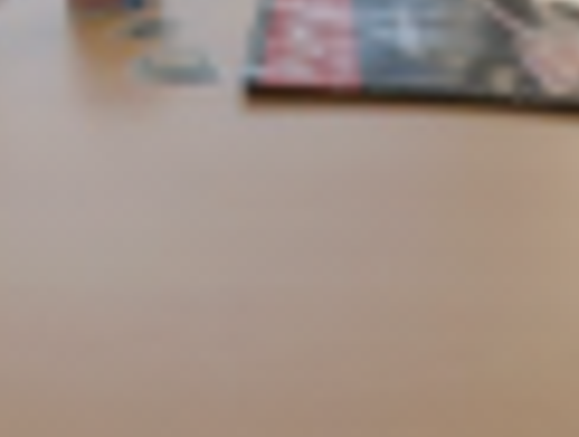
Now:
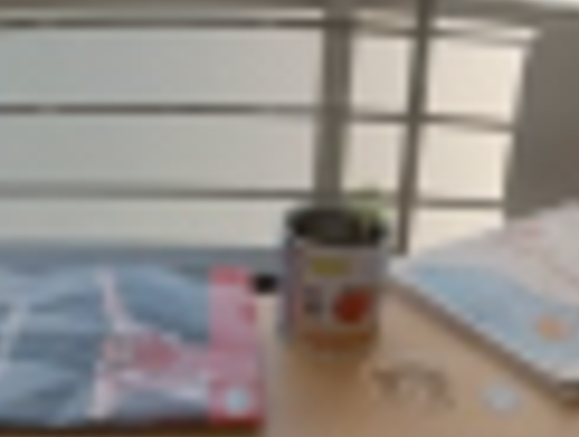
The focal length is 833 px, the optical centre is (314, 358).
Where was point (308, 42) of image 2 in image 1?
out of view
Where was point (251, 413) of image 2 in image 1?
out of view
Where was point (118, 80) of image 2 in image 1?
out of view
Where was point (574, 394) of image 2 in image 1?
out of view
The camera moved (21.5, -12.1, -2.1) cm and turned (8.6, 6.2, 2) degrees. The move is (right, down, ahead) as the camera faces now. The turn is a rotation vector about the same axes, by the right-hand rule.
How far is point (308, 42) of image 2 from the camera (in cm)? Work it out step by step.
Match in image 1: out of view, so can't triangulate
Depth by eye ≈ 182.9 cm
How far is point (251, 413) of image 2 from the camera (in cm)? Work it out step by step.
Match in image 1: out of view, so can't triangulate
Depth by eye ≈ 50.9 cm
